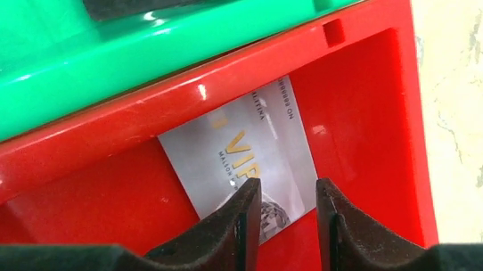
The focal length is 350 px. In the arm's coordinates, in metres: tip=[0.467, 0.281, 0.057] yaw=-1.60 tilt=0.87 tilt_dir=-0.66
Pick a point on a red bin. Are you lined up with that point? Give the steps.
Red bin: at (374, 107)
Going straight down, the gripper lands at: (251, 167)
Gap right in the picture: about 0.025 m
Gap up in the picture: about 0.033 m
Picture right, in the arm's axes = (cos(yaw), sin(yaw)) = (cos(-1.60), sin(-1.60)) = (-0.029, -1.000)
Picture up, in the arm's axes = (-sin(yaw), cos(yaw)) = (1.000, -0.029)
Move = gap right * picture right + gap up * picture up = 0.025 * (-0.029, -1.000) + 0.033 * (1.000, -0.029) = (0.032, -0.026) m
Goal = tip + move = (0.467, 0.281) + (0.032, -0.026) = (0.499, 0.255) m
Distance to move = sqrt(0.032^2 + (-0.026)^2) = 0.041 m
Lined up (within 0.02 m)? 0.041 >= 0.02, so no
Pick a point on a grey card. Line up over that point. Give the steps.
Grey card: at (241, 151)
Going straight down, the gripper lands at: (251, 167)
Gap right in the picture: about -0.005 m
Gap up in the picture: about 0.008 m
Picture right, in the arm's axes = (cos(yaw), sin(yaw)) = (cos(-1.60), sin(-1.60)) = (-0.029, -1.000)
Picture up, in the arm's axes = (-sin(yaw), cos(yaw)) = (1.000, -0.029)
Move = gap right * picture right + gap up * picture up = -0.005 * (-0.029, -1.000) + 0.008 * (1.000, -0.029) = (0.008, 0.005) m
Goal = tip + move = (0.467, 0.281) + (0.008, 0.005) = (0.475, 0.286) m
Distance to move = sqrt(0.008^2 + 0.005^2) = 0.009 m
Lined up before the move (within 0.02 m)? 0.009 < 0.02, so yes
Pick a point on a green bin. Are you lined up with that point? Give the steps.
Green bin: at (223, 28)
Going straight down, the gripper lands at: (251, 167)
Gap right in the picture: about -0.045 m
Gap up in the picture: about 0.058 m
Picture right, in the arm's axes = (cos(yaw), sin(yaw)) = (cos(-1.60), sin(-1.60)) = (-0.029, -1.000)
Picture up, in the arm's axes = (-sin(yaw), cos(yaw)) = (1.000, -0.029)
Move = gap right * picture right + gap up * picture up = -0.045 * (-0.029, -1.000) + 0.058 * (1.000, -0.029) = (0.059, 0.043) m
Goal = tip + move = (0.467, 0.281) + (0.059, 0.043) = (0.526, 0.324) m
Distance to move = sqrt(0.059^2 + 0.043^2) = 0.073 m
Lined up (within 0.02 m)? 0.073 >= 0.02, so no
